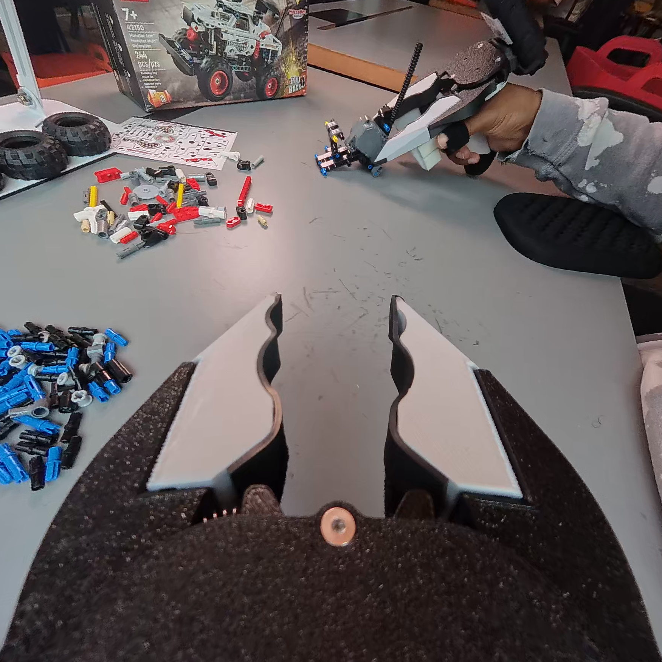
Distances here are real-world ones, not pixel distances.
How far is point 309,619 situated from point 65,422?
0.194 meters

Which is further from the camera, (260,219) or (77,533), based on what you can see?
(260,219)

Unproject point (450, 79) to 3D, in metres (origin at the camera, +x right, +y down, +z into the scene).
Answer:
(0.132, -0.277, 0.332)

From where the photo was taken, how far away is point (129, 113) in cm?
40.9

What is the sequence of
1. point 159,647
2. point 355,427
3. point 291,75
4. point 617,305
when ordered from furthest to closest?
1. point 291,75
2. point 617,305
3. point 355,427
4. point 159,647

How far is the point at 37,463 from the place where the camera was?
15.5 centimetres

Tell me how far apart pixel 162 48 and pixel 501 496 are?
54.9 cm

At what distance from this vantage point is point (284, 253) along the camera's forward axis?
282mm

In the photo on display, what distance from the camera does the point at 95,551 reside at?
2.07 inches

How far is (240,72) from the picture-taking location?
445 mm

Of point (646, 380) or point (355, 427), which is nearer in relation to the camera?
point (355, 427)

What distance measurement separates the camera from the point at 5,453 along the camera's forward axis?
156 millimetres

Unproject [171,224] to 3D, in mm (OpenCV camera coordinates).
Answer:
(-144, -96, 279)

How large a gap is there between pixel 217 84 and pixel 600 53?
124.3 centimetres

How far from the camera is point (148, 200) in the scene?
30.3 cm

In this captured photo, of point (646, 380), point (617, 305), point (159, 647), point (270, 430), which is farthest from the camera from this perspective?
point (617, 305)

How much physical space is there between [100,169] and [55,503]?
325 millimetres

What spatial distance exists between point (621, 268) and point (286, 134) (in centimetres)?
44.4

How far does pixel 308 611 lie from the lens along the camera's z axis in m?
0.043

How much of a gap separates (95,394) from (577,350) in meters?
0.352

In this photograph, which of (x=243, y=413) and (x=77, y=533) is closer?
(x=77, y=533)

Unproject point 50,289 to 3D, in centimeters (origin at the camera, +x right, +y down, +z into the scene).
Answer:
(-20.4, -3.0, 22.5)

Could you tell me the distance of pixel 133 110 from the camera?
0.415 metres
